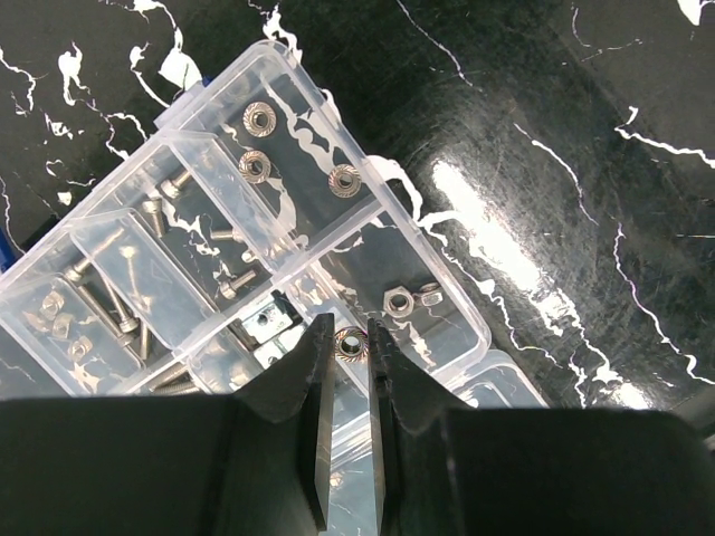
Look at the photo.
Of the spot at pixel 18,395 and the spot at pixel 73,87, the camera is farther from the spot at pixel 18,395.
The distance from the camera to the spot at pixel 53,275 is 20 centimetres.
The depth of the spot at pixel 556,231 is 18 centimetres.
The spot at pixel 180,313 lies at roughly 20 centimetres from the camera.
In camera coordinates, the spot at pixel 401,317 has a depth of 20 centimetres.
The distance between the lens and the spot at pixel 236,120 is 18 centimetres.
